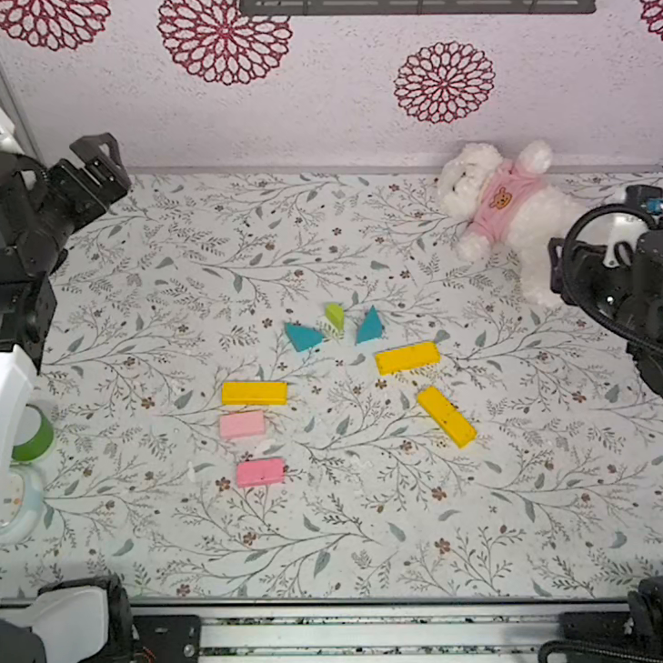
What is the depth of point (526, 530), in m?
0.842
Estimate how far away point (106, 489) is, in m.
0.879
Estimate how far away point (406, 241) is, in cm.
113.7
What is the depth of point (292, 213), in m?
1.183
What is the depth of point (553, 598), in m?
0.797
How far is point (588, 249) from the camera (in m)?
0.747
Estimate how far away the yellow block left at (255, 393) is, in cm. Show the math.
Opposite edges: (219, 393), (291, 393)
Physical size ~ 10.1 cm
Size in pixels = 291 - 219 = 72 px
Focal length ~ 680 px
Depth = focal length * physical size / size in pixels = 680 * 10.1 / 72 = 95.4 cm
